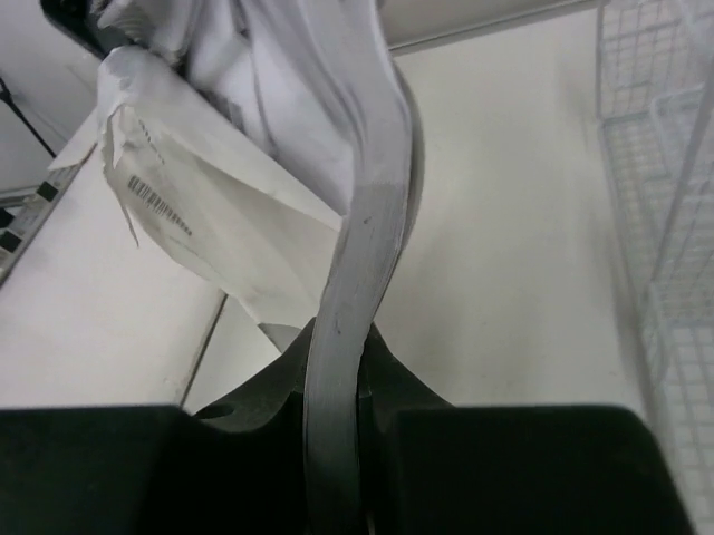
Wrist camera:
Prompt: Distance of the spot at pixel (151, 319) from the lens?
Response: The estimated depth of the spot at pixel (151, 319) from the camera is 50.5 cm.

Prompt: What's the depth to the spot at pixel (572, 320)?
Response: Judging by eye, the spot at pixel (572, 320) is 32.3 cm from the camera.

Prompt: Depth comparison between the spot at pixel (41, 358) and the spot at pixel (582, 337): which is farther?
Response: Ranking the spot at pixel (41, 358) and the spot at pixel (582, 337) by depth, the farther comes out as the spot at pixel (41, 358).

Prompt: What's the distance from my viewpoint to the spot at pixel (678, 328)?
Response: Relative to the camera, the spot at pixel (678, 328) sits at a depth of 29.3 cm.

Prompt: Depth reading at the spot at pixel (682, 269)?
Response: Measured from the camera, the spot at pixel (682, 269) is 31.1 cm away.

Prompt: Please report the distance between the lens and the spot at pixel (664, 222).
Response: The estimated depth of the spot at pixel (664, 222) from the camera is 33.5 cm.

